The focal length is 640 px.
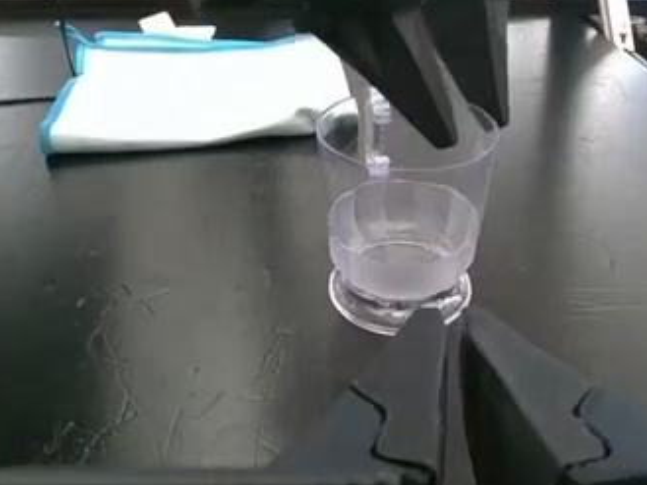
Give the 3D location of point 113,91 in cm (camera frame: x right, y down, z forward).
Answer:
(-14.4, -10.5, 45.7)

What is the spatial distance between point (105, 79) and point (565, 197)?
0.33 meters

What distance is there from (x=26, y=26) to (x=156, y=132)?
275 millimetres

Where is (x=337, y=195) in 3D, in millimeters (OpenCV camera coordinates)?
(6, -18, 250)

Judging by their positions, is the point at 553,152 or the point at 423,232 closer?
the point at 423,232

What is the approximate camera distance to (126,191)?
14.74 inches

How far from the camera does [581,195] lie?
1.180 feet

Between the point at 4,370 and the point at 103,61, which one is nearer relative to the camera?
the point at 4,370

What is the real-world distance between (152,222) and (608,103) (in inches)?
13.37

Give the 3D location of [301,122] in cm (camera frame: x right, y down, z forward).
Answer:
(-1.3, -7.9, 42.3)

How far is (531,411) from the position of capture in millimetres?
67

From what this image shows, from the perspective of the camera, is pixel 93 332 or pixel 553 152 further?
pixel 553 152

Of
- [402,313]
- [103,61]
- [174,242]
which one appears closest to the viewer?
[402,313]

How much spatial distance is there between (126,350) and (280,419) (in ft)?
0.25

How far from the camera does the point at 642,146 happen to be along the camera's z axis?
15.97 inches

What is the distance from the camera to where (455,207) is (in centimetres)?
24.0

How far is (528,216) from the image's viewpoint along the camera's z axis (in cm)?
34.4

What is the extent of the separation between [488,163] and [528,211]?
0.12 m

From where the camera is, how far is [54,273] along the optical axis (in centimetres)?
31.7

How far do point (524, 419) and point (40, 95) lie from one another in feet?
1.59

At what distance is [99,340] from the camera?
0.28 m

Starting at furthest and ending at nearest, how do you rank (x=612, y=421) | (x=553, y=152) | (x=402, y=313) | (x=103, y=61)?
(x=103, y=61)
(x=553, y=152)
(x=402, y=313)
(x=612, y=421)

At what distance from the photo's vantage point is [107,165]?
398mm
